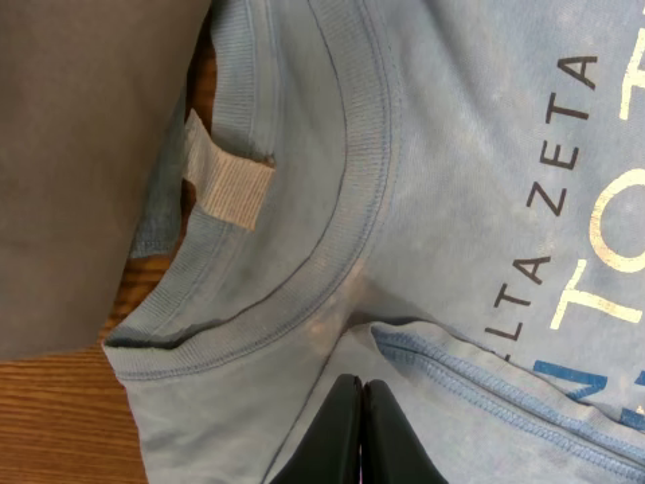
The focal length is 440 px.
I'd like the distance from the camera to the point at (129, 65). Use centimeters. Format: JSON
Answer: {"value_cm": 11.7}
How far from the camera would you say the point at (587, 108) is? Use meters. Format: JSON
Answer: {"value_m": 0.149}
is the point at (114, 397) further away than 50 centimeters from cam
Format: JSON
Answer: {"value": false}
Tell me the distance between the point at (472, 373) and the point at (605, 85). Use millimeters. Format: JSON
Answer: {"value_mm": 124}
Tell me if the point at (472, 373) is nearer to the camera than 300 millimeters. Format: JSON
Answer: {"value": true}
